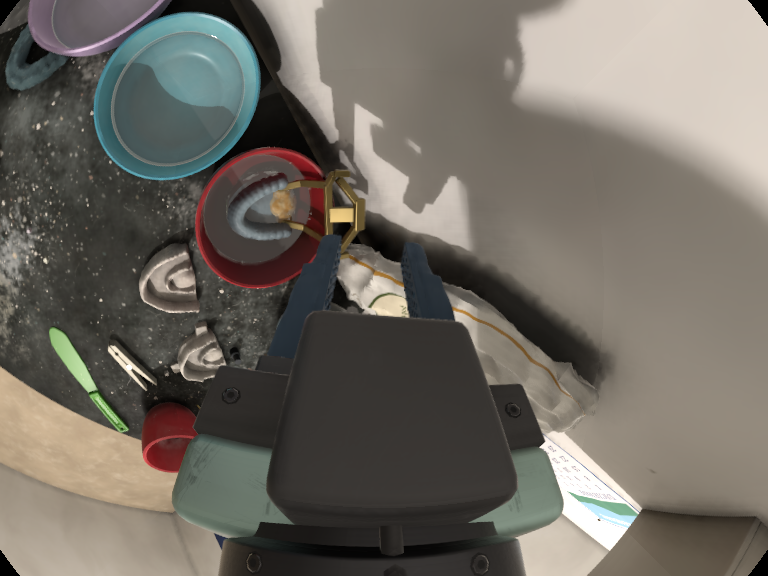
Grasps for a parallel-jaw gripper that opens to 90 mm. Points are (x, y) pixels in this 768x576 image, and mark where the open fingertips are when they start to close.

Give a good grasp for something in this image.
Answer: [[119, 371], [144, 356]]

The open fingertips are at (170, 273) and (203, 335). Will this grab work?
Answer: No

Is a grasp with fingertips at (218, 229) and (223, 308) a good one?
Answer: No

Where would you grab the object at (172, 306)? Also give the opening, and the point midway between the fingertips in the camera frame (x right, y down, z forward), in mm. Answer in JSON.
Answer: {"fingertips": [[169, 232], [172, 316]], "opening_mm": 83, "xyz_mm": [-188, -10, 195]}

